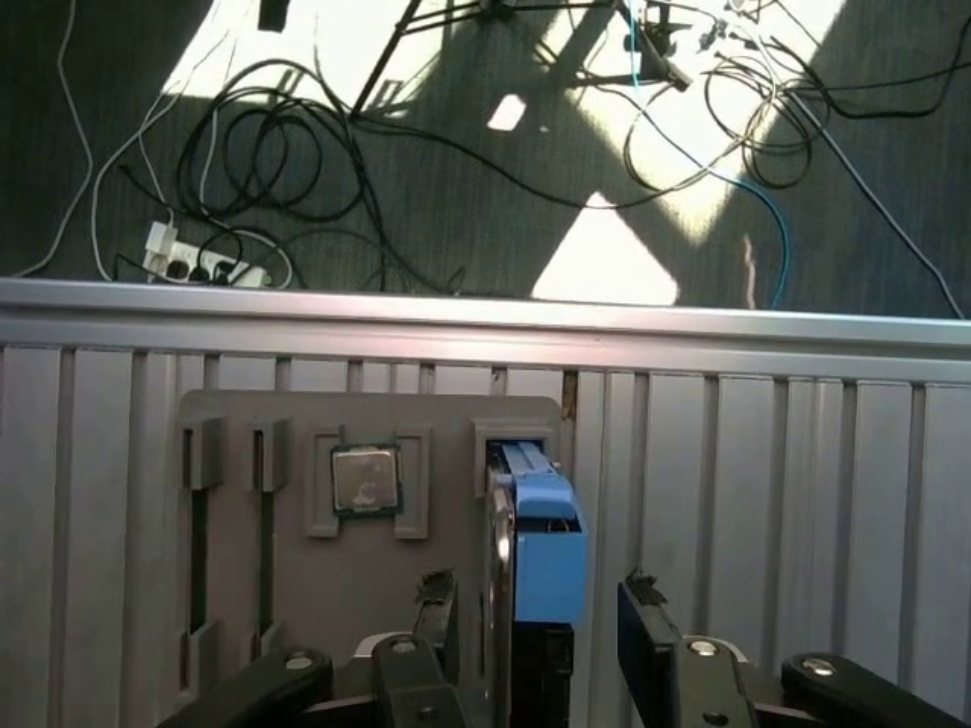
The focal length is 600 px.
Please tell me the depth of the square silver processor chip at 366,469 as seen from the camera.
~31.1 centimeters
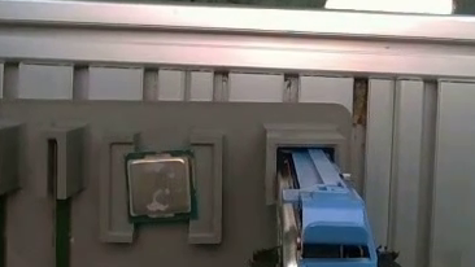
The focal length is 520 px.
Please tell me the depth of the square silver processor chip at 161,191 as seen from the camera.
~27.0 centimeters
